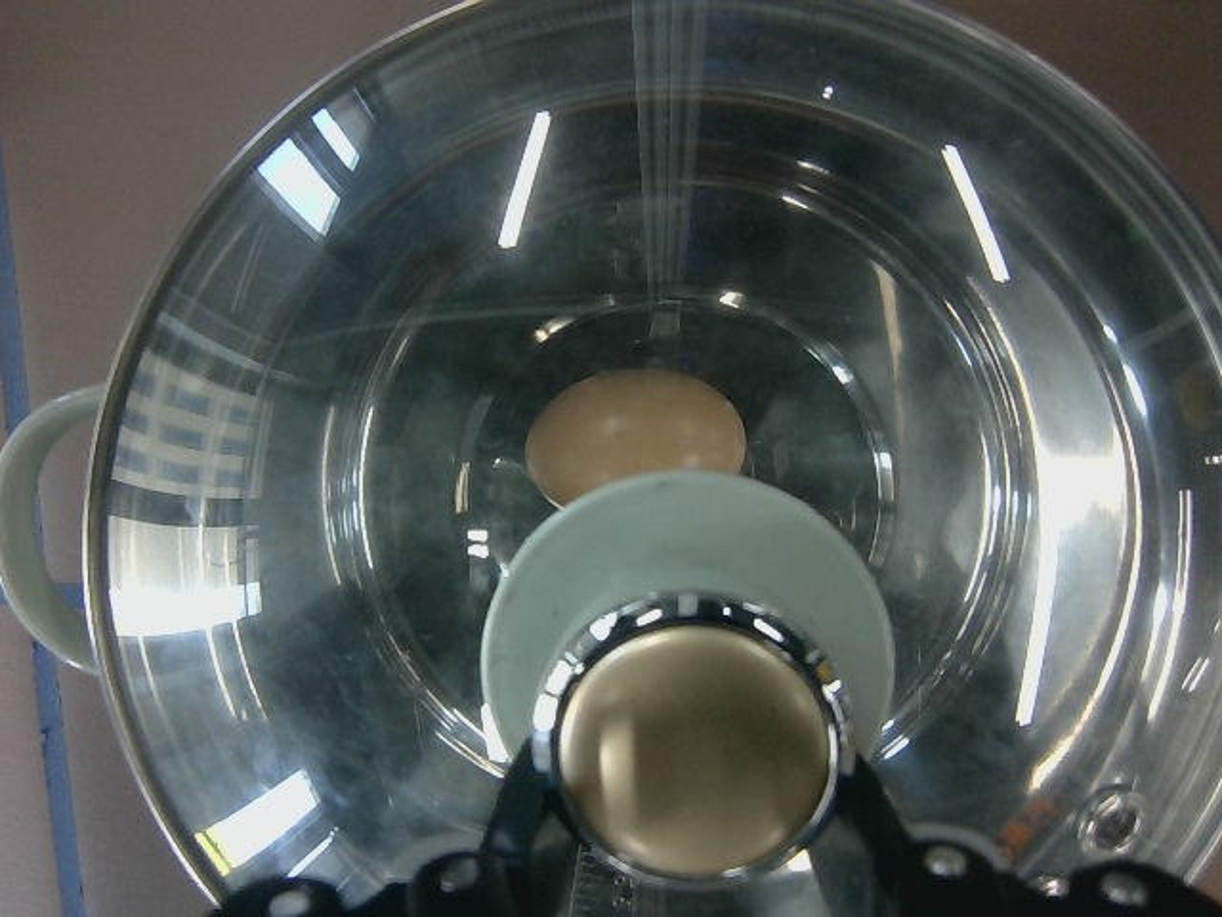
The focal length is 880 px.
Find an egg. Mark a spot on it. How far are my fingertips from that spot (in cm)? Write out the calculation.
Where the fingertips would meet: pixel (682, 784), depth ≈ 16.0 cm
Egg: pixel (617, 425), depth ≈ 25.8 cm
Ahead = object depth - fingertip depth = 25.8 - 16.0 = 9.8 cm
Right of the fingertips ≈ -1.2 cm
Down from the fingertips ≈ -6.8 cm
Distance = sqrt(ahead^2 + right^2 + down^2) = sqrt(9.8^2 + (-1.2)^2 + (-6.8)^2) = 12.0 cm
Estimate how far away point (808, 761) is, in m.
0.123
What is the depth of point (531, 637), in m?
0.144
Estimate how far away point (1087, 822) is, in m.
0.191
